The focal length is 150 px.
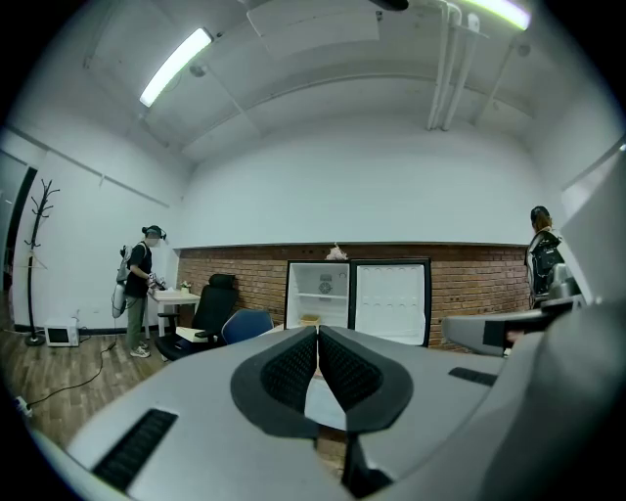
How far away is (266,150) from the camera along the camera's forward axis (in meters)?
1.820

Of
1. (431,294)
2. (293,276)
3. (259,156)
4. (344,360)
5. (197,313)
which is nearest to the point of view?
(344,360)

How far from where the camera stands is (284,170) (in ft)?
5.334

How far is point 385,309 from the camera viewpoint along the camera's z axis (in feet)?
2.366

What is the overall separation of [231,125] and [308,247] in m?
2.307

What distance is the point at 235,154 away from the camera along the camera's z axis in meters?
2.046

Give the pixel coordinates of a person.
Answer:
(136,289)

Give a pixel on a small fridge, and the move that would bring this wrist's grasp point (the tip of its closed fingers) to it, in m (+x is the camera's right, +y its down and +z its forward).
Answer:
(322,298), offset (0.044, 0.319, 0.997)

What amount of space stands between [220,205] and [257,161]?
2.662ft

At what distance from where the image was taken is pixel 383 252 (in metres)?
1.258

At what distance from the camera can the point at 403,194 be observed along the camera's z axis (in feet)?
3.913

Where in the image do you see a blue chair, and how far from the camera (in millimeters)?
(245, 324), 1160 millimeters

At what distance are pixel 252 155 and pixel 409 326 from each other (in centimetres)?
262.9

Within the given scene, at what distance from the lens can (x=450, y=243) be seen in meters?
1.010

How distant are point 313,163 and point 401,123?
1.251 meters

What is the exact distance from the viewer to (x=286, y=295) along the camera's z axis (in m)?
0.965

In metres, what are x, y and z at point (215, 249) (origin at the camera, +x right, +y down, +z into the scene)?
(-1.435, -0.025, 1.889)

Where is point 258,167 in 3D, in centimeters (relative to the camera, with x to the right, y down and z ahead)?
(-76.7, -112.1, 176.9)

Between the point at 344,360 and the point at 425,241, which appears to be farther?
the point at 425,241

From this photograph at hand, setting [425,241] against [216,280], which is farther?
[216,280]

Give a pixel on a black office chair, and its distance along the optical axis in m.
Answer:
[213, 306], 1.403 m

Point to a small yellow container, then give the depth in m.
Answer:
(309, 320), 1.047 m
